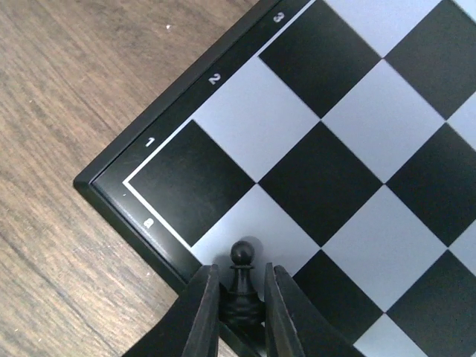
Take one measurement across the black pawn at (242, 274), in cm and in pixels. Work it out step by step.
True size ≈ 2.5 cm
Edges: (242, 241), (242, 325)
Size in the image = 325 - 241 = 84 px
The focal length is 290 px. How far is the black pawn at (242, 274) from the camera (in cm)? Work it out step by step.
Distance = focal length × true size / size in the image = 290 × 2.5 / 84 = 8.6 cm
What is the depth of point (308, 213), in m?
0.101
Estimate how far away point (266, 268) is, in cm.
9.2
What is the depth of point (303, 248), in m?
0.100
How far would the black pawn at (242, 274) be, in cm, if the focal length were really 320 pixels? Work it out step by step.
Distance = focal length × true size / size in the image = 320 × 2.5 / 84 = 9.5 cm
